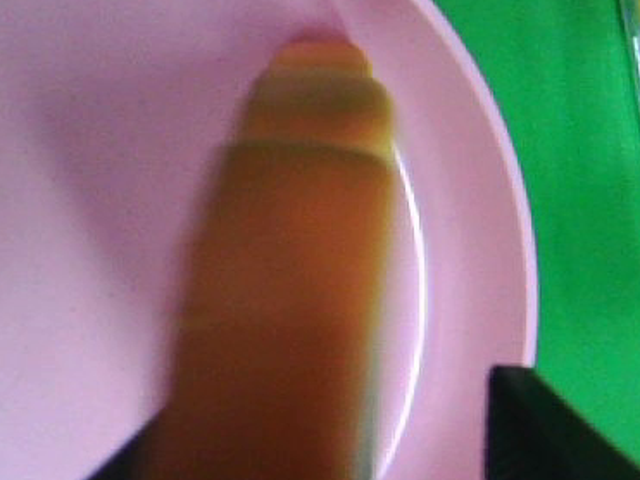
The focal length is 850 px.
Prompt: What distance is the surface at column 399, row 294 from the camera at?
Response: That's 214 mm.

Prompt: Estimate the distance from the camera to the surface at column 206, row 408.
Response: 80 mm.

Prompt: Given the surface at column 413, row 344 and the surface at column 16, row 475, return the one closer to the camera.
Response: The closer one is the surface at column 16, row 475.

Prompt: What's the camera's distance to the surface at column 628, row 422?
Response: Its depth is about 273 mm.

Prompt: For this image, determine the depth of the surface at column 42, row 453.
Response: That's 185 mm.

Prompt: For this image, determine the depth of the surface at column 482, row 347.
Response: About 212 mm from the camera.

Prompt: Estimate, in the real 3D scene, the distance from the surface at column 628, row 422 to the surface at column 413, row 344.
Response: Roughly 98 mm in a straight line.

